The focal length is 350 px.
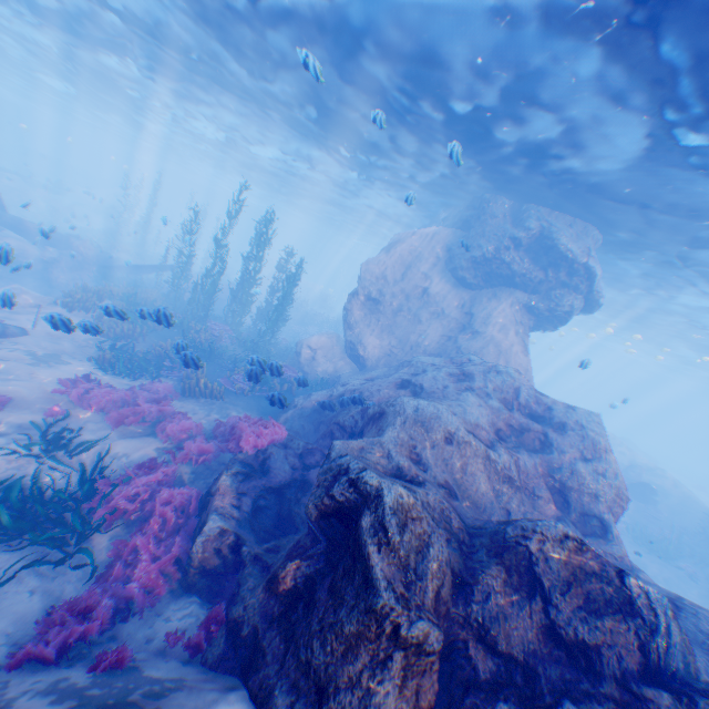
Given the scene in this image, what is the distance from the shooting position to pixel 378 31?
385 inches

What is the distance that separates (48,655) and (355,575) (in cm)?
375

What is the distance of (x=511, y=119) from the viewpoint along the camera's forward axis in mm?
11109

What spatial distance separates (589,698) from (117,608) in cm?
636

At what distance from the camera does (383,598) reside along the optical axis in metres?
3.56

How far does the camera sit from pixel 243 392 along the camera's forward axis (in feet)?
44.8

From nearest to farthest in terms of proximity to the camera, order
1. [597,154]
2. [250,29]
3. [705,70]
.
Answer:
[705,70], [597,154], [250,29]

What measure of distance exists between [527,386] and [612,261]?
13007 millimetres

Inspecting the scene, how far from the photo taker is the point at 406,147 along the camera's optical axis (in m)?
16.2

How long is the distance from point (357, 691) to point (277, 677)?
1105mm

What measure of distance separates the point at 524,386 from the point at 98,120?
58.1 meters

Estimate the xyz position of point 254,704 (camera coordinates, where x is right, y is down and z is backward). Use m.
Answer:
(-1.05, 3.67, -3.72)

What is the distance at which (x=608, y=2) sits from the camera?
664 cm

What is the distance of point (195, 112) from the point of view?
2414cm

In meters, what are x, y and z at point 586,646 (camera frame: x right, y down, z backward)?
(2.68, 3.37, -4.09)

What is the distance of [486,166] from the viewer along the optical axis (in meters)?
14.8

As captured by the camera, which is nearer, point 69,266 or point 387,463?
point 387,463

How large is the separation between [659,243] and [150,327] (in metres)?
23.1

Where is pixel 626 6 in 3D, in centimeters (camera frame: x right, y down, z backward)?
(504, -645, -657)

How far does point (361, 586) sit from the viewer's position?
12.8 feet

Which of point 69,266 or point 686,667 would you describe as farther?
point 69,266

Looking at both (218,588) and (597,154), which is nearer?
(218,588)

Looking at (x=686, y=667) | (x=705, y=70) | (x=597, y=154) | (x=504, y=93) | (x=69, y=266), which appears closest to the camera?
(x=686, y=667)
